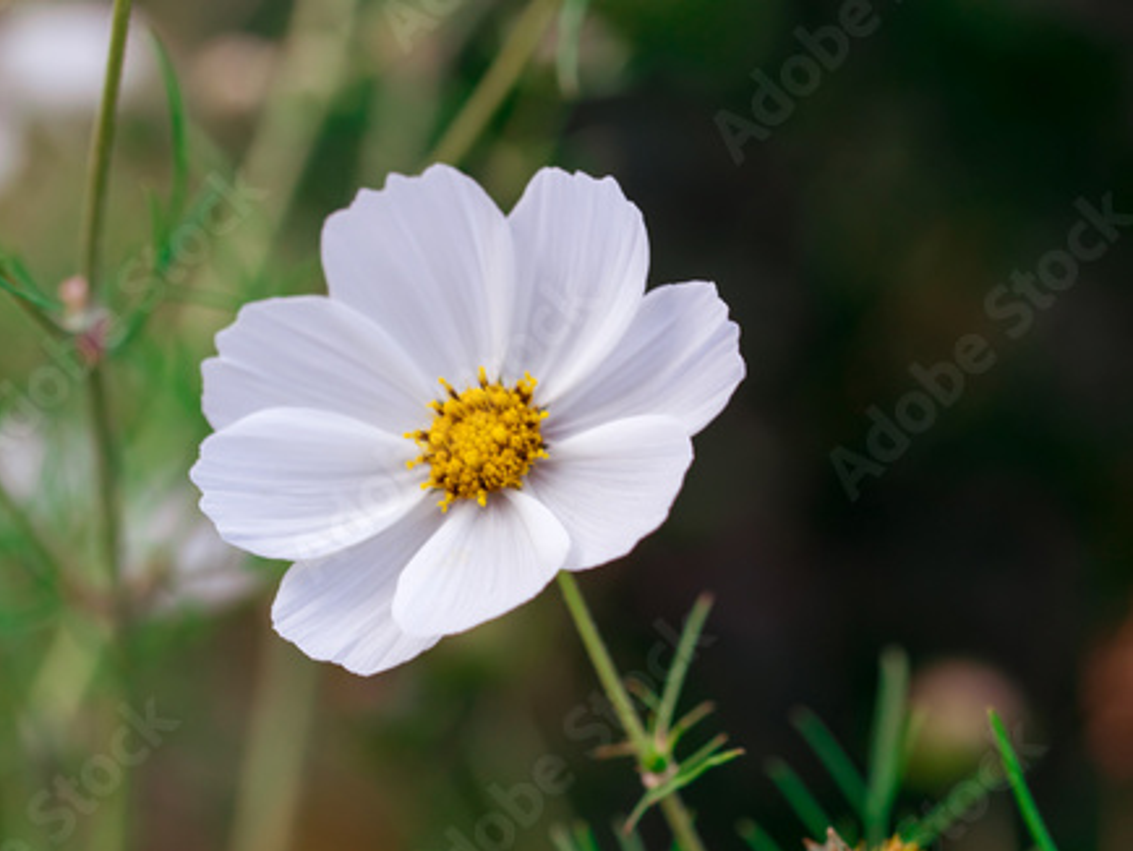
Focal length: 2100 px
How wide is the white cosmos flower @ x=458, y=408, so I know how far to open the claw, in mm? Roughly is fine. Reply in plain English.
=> About 66 millimeters across.
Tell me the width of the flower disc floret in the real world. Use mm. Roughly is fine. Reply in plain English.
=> 17 millimeters or so.
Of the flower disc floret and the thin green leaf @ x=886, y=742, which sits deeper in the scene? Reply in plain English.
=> Probably the thin green leaf.
